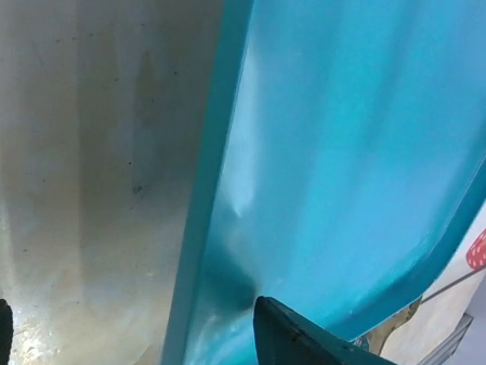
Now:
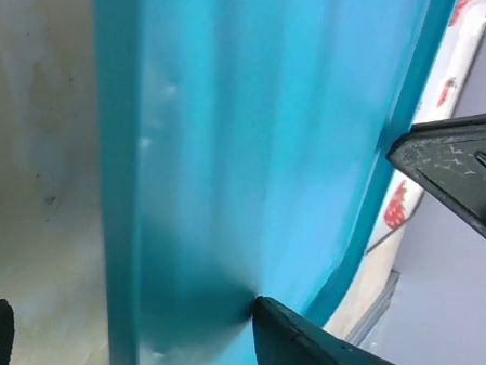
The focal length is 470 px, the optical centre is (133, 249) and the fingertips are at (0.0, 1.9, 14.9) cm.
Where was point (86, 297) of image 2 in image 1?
[153, 289]
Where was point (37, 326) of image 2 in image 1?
[104, 312]
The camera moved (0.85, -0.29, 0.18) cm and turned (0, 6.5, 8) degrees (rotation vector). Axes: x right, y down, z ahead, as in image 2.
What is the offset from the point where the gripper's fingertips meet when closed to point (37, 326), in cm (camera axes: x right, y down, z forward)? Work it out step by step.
In image 1: (104, 312)
Lens distortion: small
With the camera's turn undone = (104, 312) rotated by (0, -6.5, -8) degrees = (59, 320)
Disparity in x = 59 − 37 = 22 px
Pixels from centre = 59 − 133 = -74 px
Depth = (focal length × move right − pixels from centre × move ahead) / disparity = (470 × 0.85 − (-74) × 0.18) / 22 = (399.5 − (-13.32)) / 22 = 412.82 / 22 = 18.8 cm
Right of the camera = (x − centre x) × depth / focal length = (37 − 133) × 18.8 / 470 = -3.8 cm
Down from the camera = (y − centre y) × depth / focal length = (326 − 249) × 18.8 / 470 = 3.1 cm
Offset = (right, down, depth) − fingertips = (-3.8, 3.1, 18.8) − (0.0, 1.9, 14.9) = (-3.8, 1.2, 3.9) cm
If I closed now, would that point be between the fingertips? no
